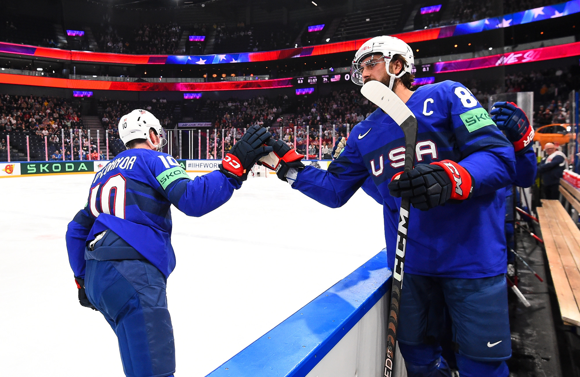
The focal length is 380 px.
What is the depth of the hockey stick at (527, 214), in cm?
439.5
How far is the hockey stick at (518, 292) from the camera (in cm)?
297.5
